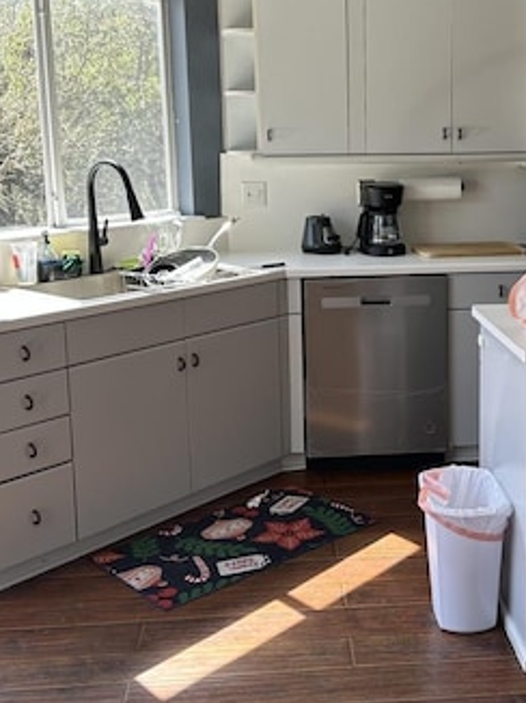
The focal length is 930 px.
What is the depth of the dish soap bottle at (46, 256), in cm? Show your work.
Edges: (46, 229), (49, 282)
Physical size ≈ 19.2 cm
Size in the image = √((49 - 46)² + (282 - 229)²) = 53 px
Distance = focal length · physical size / size in the image = 930 · 19.2 / 53 = 336.9 cm
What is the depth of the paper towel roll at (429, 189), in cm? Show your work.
Edges: (404, 190), (463, 188)
Physical size ≈ 26.5 cm
Size in the image = √((463 - 404)² + (190 - 188)²) = 59 px
Distance = focal length · physical size / size in the image = 930 · 26.5 / 59 = 417.7 cm
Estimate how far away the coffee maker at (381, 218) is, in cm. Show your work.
Edges: (381, 180), (381, 257)
Physical size ≈ 32.7 cm
Size in the image = 257 - 180 = 77 px
Distance = focal length · physical size / size in the image = 930 · 32.7 / 77 = 394.9 cm
